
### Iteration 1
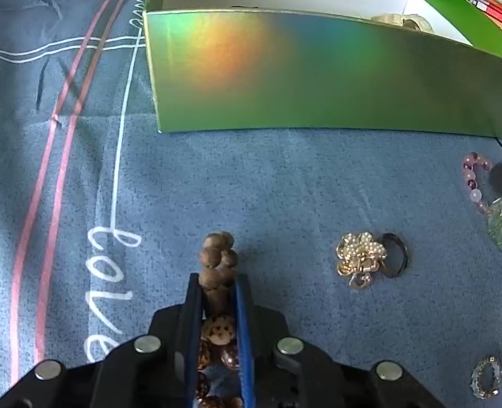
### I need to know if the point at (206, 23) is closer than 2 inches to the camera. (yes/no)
no


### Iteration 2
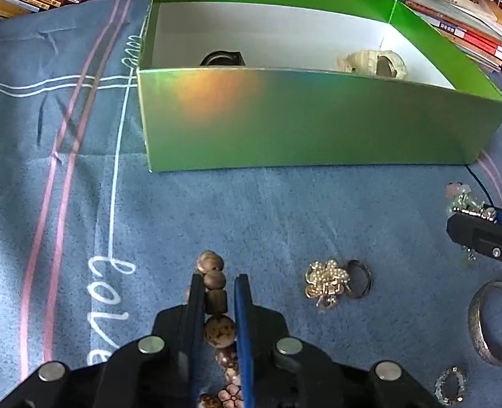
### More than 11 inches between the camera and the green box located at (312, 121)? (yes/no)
no

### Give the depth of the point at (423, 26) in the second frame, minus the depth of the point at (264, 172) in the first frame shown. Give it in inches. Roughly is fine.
4

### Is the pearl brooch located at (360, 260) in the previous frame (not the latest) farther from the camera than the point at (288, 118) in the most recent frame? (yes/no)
no

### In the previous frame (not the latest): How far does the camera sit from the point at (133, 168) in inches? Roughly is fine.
6

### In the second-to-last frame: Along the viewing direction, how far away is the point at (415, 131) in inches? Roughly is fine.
8

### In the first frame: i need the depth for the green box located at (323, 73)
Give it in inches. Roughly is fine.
6

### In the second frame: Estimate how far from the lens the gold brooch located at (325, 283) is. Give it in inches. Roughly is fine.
6

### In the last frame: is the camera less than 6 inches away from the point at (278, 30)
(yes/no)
no

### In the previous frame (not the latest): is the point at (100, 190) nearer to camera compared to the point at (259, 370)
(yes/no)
no

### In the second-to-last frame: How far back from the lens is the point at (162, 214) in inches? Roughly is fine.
6

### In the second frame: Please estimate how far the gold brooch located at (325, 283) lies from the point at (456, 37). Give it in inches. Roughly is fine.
19

